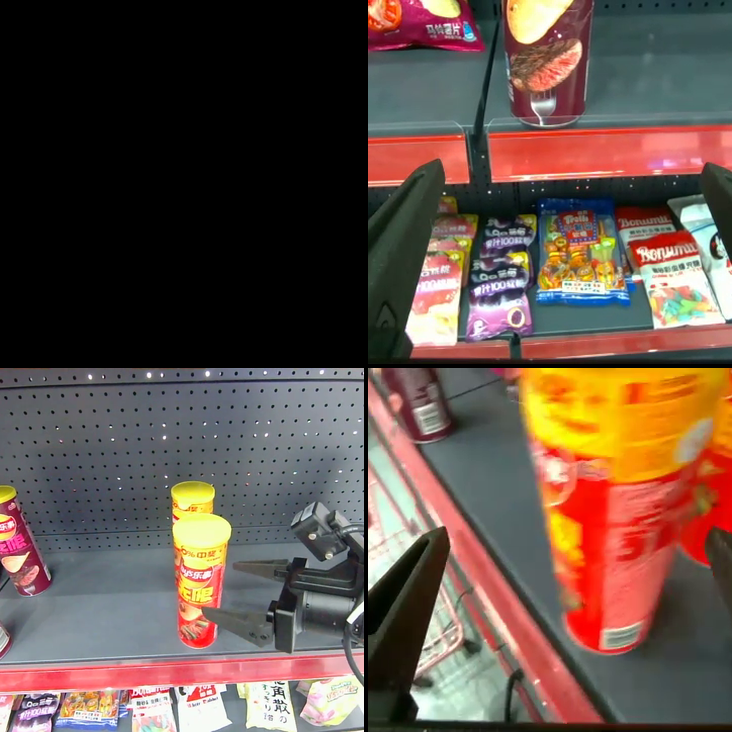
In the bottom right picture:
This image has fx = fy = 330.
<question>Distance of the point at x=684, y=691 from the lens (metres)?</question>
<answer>About 0.217 meters from the camera.</answer>
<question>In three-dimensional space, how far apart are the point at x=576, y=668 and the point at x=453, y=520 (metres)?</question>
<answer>Close to 0.198 meters.</answer>
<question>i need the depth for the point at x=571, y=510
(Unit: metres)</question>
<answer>Maybe 0.126 meters.</answer>
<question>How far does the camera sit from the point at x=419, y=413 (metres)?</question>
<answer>Its depth is about 0.391 meters.</answer>
